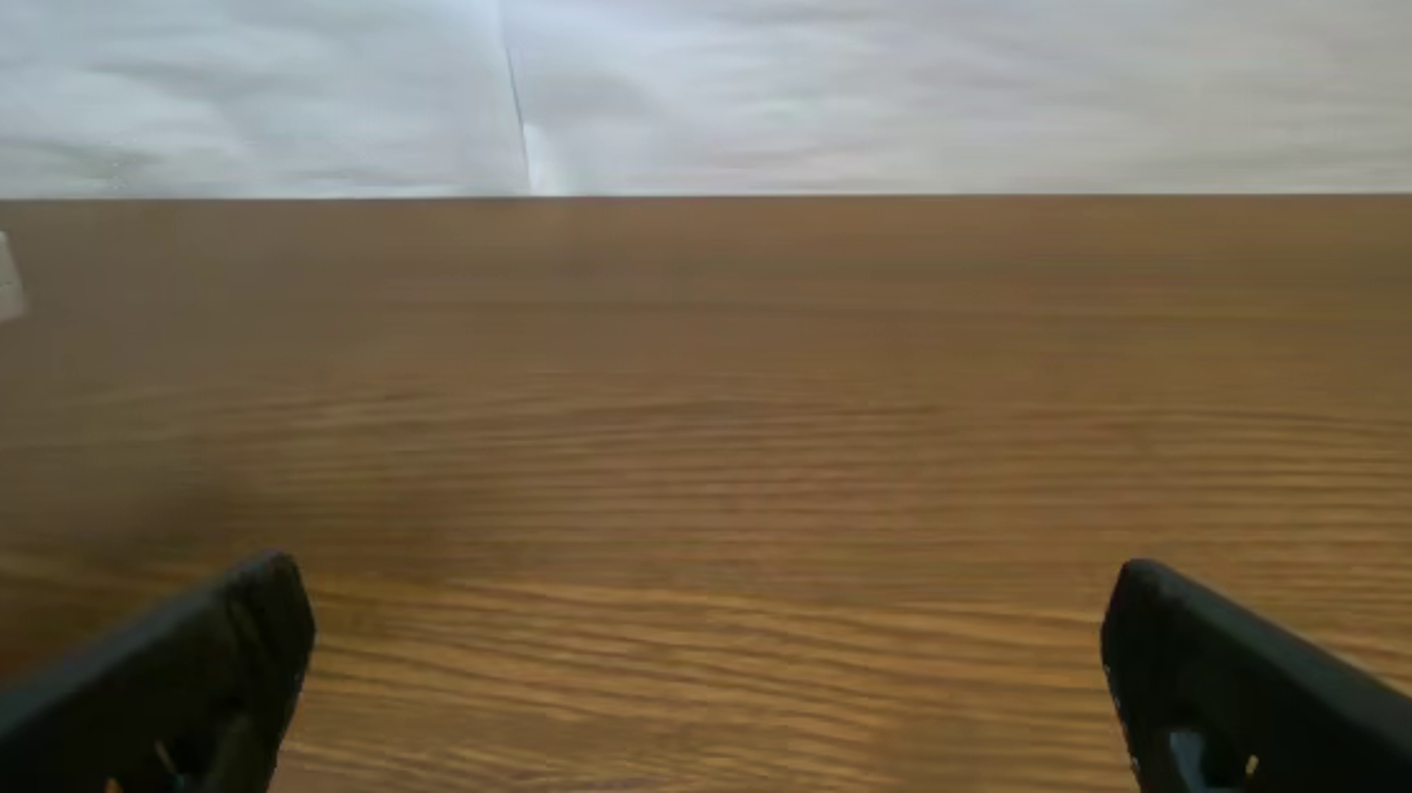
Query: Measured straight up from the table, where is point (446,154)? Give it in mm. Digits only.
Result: 37
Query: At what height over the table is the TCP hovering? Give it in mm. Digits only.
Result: 173
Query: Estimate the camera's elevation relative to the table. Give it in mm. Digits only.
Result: 253
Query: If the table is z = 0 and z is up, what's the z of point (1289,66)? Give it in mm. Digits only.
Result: 92
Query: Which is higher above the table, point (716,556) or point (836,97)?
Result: point (836,97)
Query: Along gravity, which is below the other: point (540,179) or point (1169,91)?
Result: point (540,179)
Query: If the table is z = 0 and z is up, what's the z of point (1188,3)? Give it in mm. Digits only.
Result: 133
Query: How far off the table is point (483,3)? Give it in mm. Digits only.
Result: 147
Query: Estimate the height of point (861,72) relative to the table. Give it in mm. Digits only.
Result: 93
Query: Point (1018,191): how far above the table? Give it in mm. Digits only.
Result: 0
